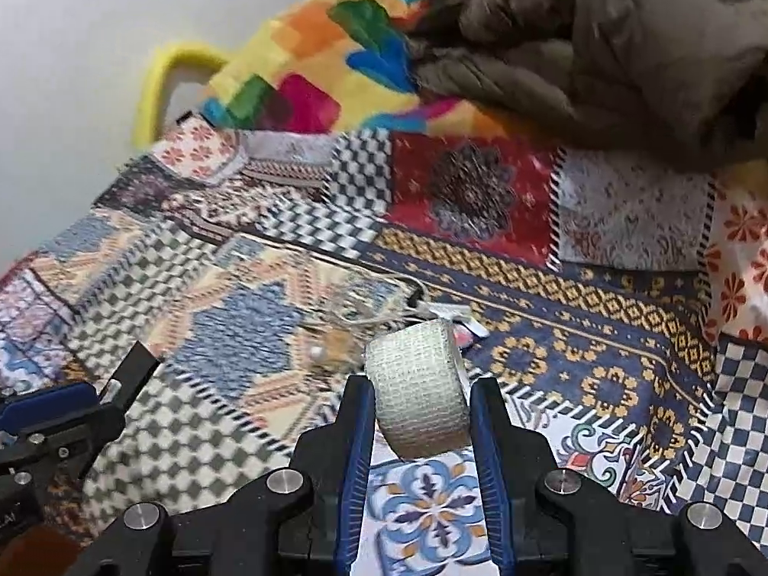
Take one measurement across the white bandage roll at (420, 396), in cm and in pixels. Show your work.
Actual span ≈ 3.5 cm
Edges: (405, 329), (434, 454)
Span in pixels = sqrt((434 - 405)^2 + (454 - 329)^2) = 128 px
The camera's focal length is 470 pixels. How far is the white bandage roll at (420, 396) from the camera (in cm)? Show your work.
Distance from the camera = focal length * actual span / span in pixels = 470 * 3.5 / 128 = 12.9 cm
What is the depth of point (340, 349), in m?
0.374
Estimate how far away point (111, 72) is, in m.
1.060
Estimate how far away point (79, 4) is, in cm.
88.6
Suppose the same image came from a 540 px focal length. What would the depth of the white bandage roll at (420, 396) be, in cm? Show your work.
Distance from the camera = focal length * actual span / span in pixels = 540 * 3.5 / 128 = 14.8 cm
